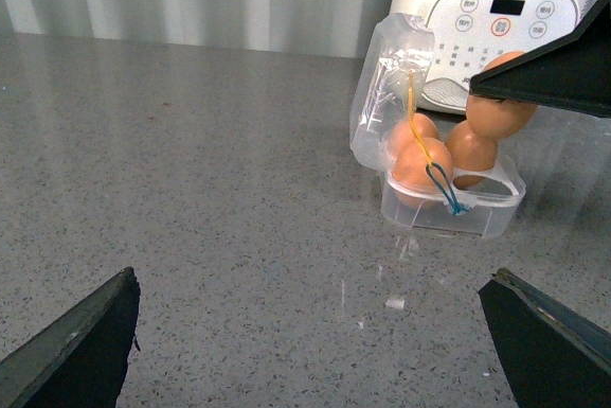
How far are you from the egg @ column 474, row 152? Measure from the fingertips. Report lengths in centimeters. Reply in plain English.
28.4 centimeters from the fingertips.
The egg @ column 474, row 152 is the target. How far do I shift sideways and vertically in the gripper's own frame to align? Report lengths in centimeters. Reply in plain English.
You'd move 15.2 centimeters right and 6.8 centimeters down.
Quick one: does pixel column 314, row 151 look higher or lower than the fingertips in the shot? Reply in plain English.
Pixel column 314, row 151 is higher in the shot.
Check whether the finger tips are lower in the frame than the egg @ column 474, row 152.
Yes.
